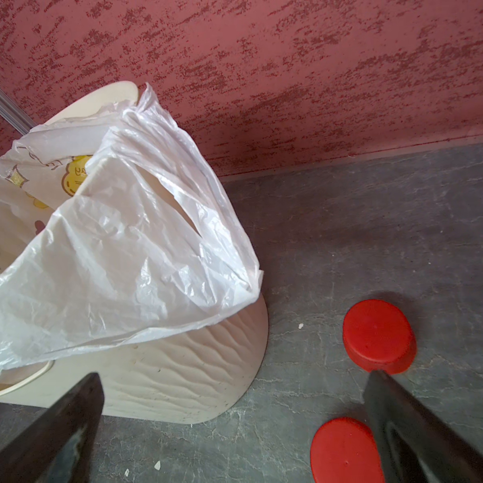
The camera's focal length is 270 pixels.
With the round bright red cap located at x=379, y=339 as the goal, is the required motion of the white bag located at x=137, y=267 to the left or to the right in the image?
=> Right.
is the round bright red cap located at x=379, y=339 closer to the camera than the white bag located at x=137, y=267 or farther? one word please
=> Farther.
